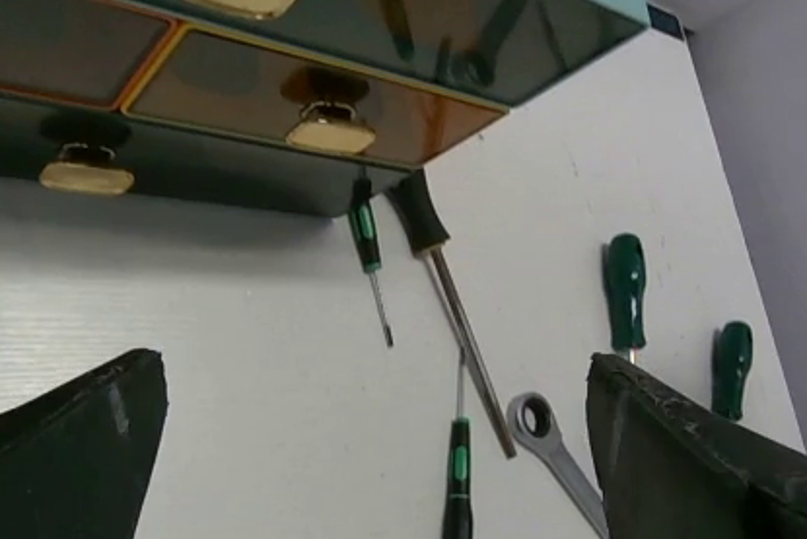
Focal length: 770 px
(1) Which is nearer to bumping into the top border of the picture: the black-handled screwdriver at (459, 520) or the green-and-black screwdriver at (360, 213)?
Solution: The green-and-black screwdriver.
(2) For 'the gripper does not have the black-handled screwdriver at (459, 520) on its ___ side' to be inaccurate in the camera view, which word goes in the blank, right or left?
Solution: Right.
